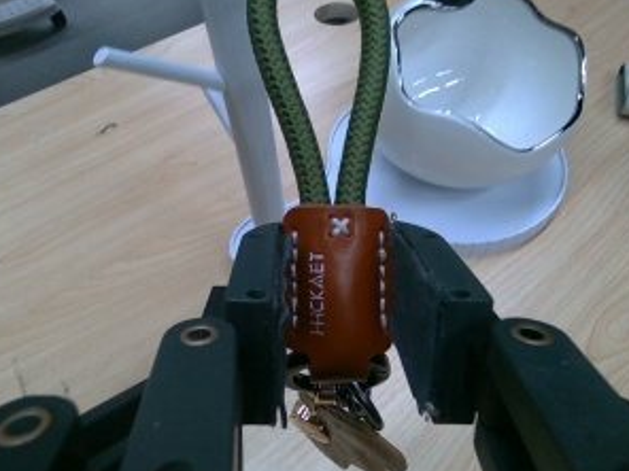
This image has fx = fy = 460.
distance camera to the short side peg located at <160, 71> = 17.0 cm
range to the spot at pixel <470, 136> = 25.4 cm
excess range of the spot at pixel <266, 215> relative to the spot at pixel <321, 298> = 16.1 cm
